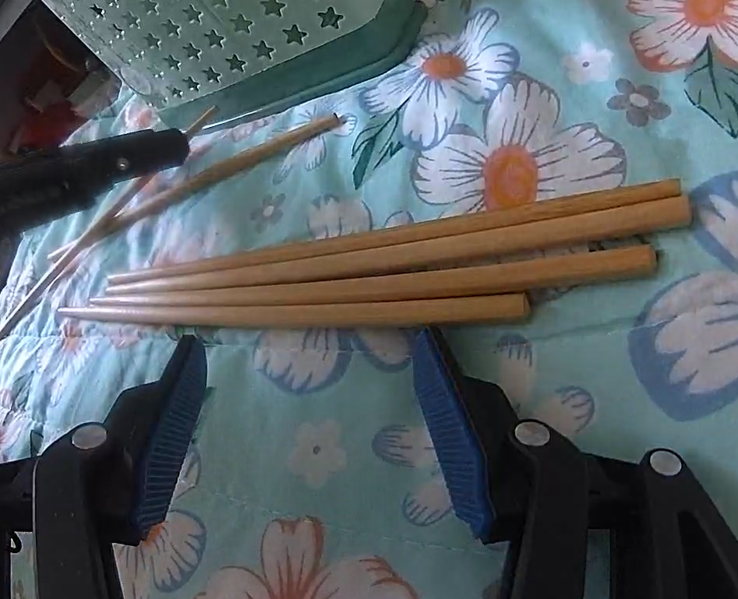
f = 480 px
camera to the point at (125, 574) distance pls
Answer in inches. That's 4.9 inches.
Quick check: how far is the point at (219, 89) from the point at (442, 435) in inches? Roughly 8.1 inches in a straight line.
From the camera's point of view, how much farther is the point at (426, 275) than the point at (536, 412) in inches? By about 1.0 inches.
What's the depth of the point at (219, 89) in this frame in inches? Estimated at 8.6 inches.
